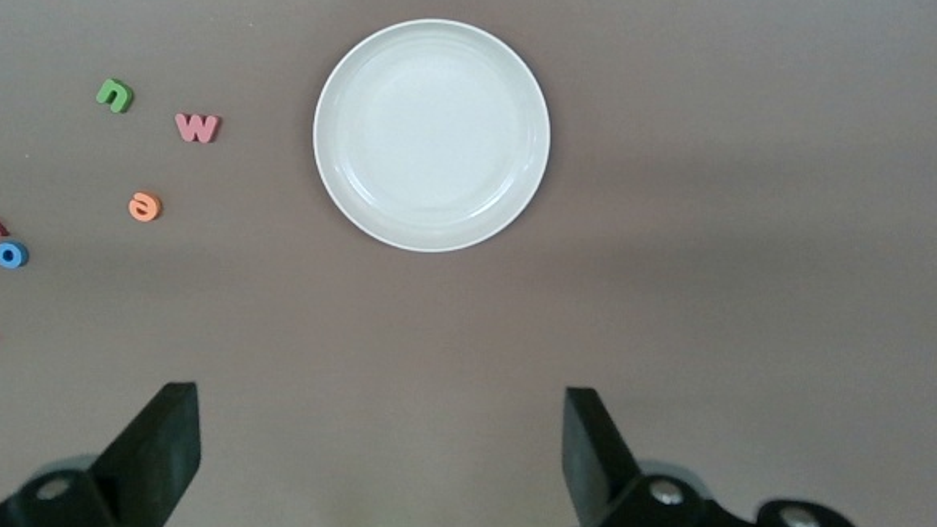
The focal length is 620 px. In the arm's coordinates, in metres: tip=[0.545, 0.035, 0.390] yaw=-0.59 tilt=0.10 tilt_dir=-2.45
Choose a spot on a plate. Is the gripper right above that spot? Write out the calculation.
Plate: pixel (432, 132)
Going straight down, the gripper lands at: (422, 150)
Offset right in the picture ≈ 0.008 m
Offset up in the picture ≈ 0.016 m
Picture right, in the arm's axes = (cos(yaw), sin(yaw)) = (cos(-0.59), sin(-0.59)) = (0.831, -0.556)
Picture up, in the arm's axes = (-sin(yaw), cos(yaw)) = (0.556, 0.831)
Move = offset right × picture right + offset up × picture up = 0.008 × (0.831, -0.556) + 0.016 × (0.556, 0.831) = (0.016, 0.009) m
Goal = tip + move = (0.545, 0.035) + (0.016, 0.009) = (0.561, 0.044) m
Distance to move = √(0.016² + 0.009²) = 0.018 m
Lined up (within 0.02 m)? 0.018 < 0.02, so yes
